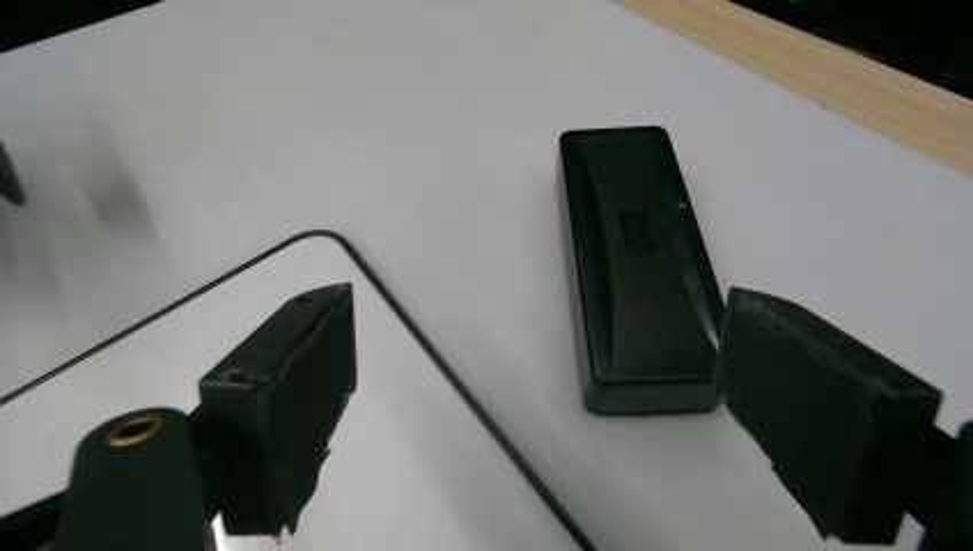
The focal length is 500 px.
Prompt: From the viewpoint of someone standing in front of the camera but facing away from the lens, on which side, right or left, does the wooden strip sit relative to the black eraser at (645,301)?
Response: right

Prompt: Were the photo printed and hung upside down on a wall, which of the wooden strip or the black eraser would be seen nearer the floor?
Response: the wooden strip

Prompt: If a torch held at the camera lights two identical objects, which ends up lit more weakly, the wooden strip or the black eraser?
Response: the wooden strip

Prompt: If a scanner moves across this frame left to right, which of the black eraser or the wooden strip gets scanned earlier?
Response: the black eraser

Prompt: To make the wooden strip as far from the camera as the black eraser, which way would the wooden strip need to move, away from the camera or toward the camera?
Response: toward the camera

